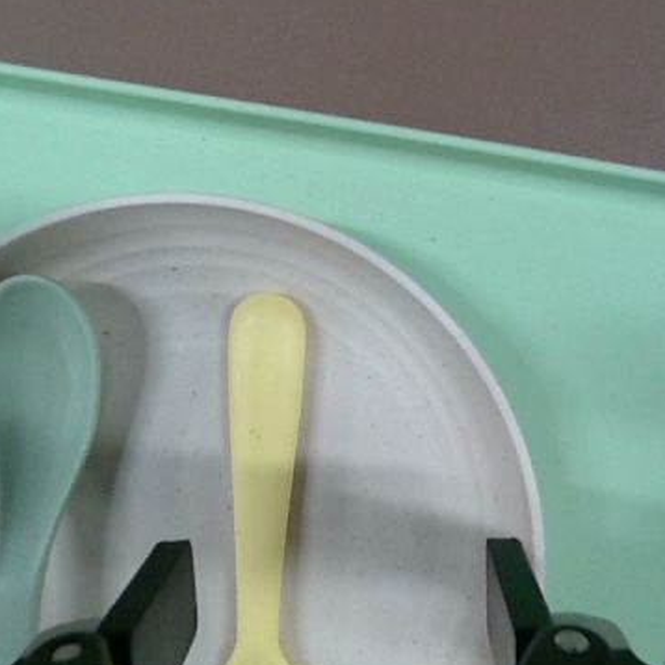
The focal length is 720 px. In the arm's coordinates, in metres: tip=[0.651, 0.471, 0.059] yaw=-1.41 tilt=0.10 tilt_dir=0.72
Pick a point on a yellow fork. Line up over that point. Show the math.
Yellow fork: pixel (264, 472)
Where the gripper would land: (358, 502)
Offset right in the picture: about -0.026 m
Offset up in the picture: about 0.011 m
Picture right, in the arm's axes = (cos(yaw), sin(yaw)) = (cos(-1.41), sin(-1.41)) = (0.160, -0.987)
Picture up, in the arm's axes = (-sin(yaw), cos(yaw)) = (0.987, 0.160)
Move = offset right * picture right + offset up * picture up = -0.026 * (0.160, -0.987) + 0.011 * (0.987, 0.160) = (0.007, 0.027) m
New position = tip + move = (0.651, 0.471) + (0.007, 0.027) = (0.658, 0.498) m
Length of the move = sqrt(0.007^2 + 0.027^2) = 0.028 m
Lined up before moving (within 0.02 m)? 0.028 >= 0.02, so no
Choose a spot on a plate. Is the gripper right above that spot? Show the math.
Plate: pixel (402, 398)
Where the gripper would land: (358, 502)
Offset right in the picture: about 0.014 m
Offset up in the picture: about 0.031 m
Picture right, in the arm's axes = (cos(yaw), sin(yaw)) = (cos(-1.41), sin(-1.41)) = (0.160, -0.987)
Picture up, in the arm's axes = (-sin(yaw), cos(yaw)) = (0.987, 0.160)
Move = offset right * picture right + offset up * picture up = 0.014 * (0.160, -0.987) + 0.031 * (0.987, 0.160) = (0.033, -0.009) m
New position = tip + move = (0.651, 0.471) + (0.033, -0.009) = (0.684, 0.462) m
Length of the move = sqrt(0.033^2 + (-0.009)^2) = 0.034 m
Lined up (within 0.02 m)? 0.034 >= 0.02, so no
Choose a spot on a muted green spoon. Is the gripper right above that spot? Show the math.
Muted green spoon: pixel (30, 398)
Where the gripper would land: (358, 502)
Offset right in the picture: about -0.091 m
Offset up in the picture: about 0.033 m
Picture right, in the arm's axes = (cos(yaw), sin(yaw)) = (cos(-1.41), sin(-1.41)) = (0.160, -0.987)
Picture up, in the arm's axes = (-sin(yaw), cos(yaw)) = (0.987, 0.160)
Move = offset right * picture right + offset up * picture up = -0.091 * (0.160, -0.987) + 0.033 * (0.987, 0.160) = (0.018, 0.095) m
New position = tip + move = (0.651, 0.471) + (0.018, 0.095) = (0.669, 0.566) m
Length of the move = sqrt(0.018^2 + 0.095^2) = 0.097 m
Lined up (within 0.02 m)? 0.097 >= 0.02, so no
